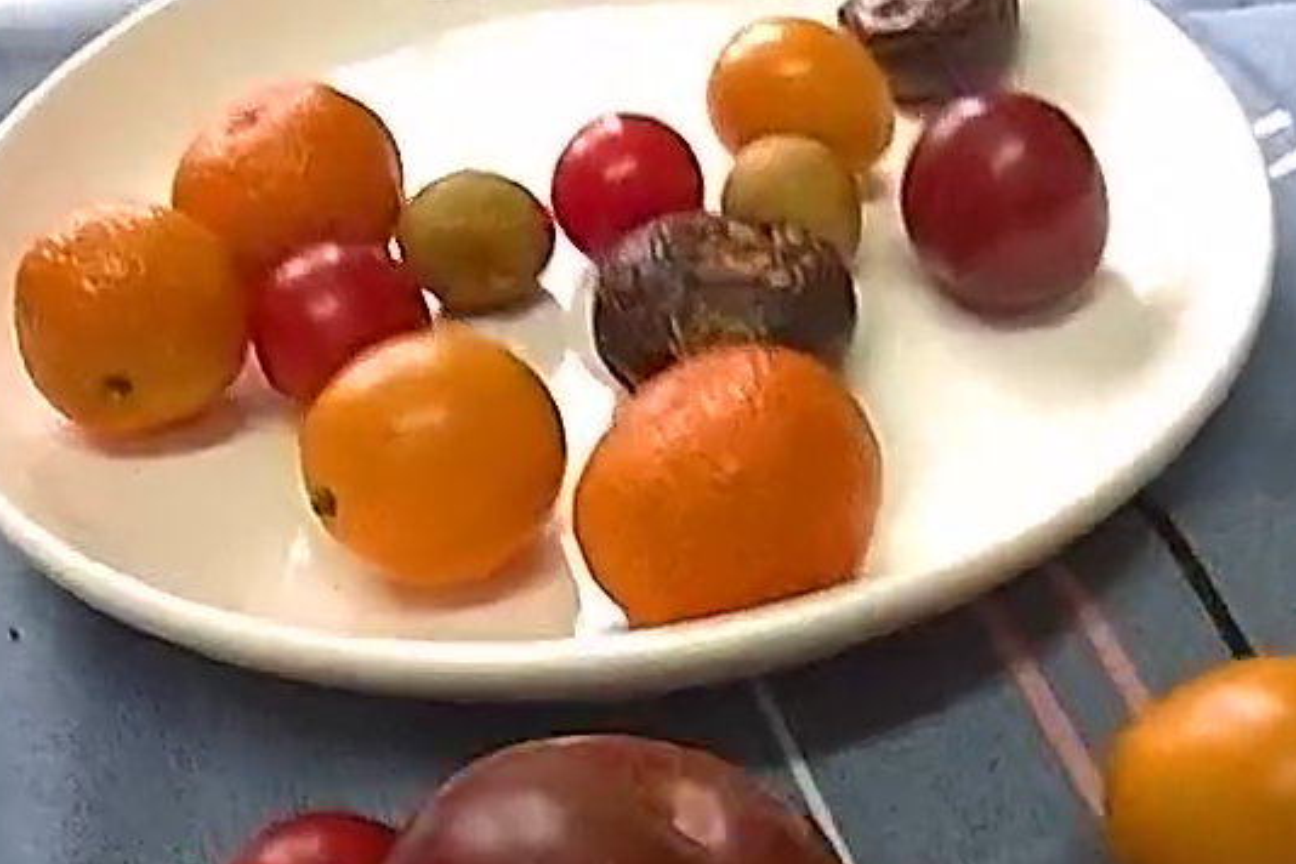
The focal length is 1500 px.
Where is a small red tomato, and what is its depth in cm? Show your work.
Pixel: (326, 304)
Edge pixels: (255, 356), (399, 263)
Size in the image = √((399 - 255)² + (356 - 263)²) = 171 px
True size ≈ 2.9 cm
Distance from the camera = focal length × true size / size in the image = 1500 × 2.9 / 171 = 25.4 cm
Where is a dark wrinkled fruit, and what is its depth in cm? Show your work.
Pixel: (702, 282)
Edge pixels: (593, 307), (851, 276)
Size in the image = √((851 - 593)² + (307 - 276)²) = 260 px
True size ≈ 4.3 cm
Distance from the camera = focal length × true size / size in the image = 1500 × 4.3 / 260 = 24.8 cm
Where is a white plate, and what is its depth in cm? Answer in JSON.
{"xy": [486, 20], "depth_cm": 35.2}
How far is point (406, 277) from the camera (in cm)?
25.7
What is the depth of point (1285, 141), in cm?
30.6
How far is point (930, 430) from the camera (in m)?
0.25
